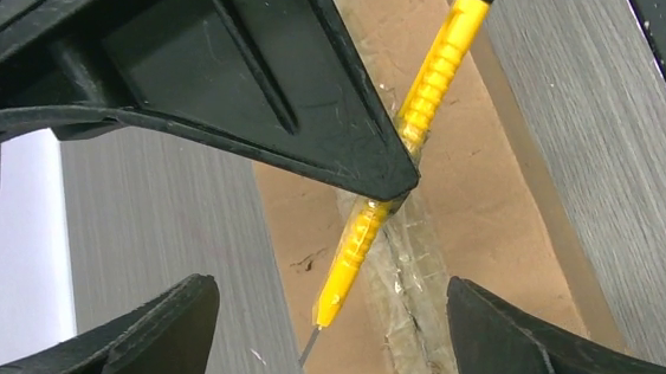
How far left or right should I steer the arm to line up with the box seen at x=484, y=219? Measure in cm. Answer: right by 7.5 cm
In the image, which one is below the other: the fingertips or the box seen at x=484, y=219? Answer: the fingertips
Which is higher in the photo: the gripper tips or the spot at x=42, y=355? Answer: the gripper tips
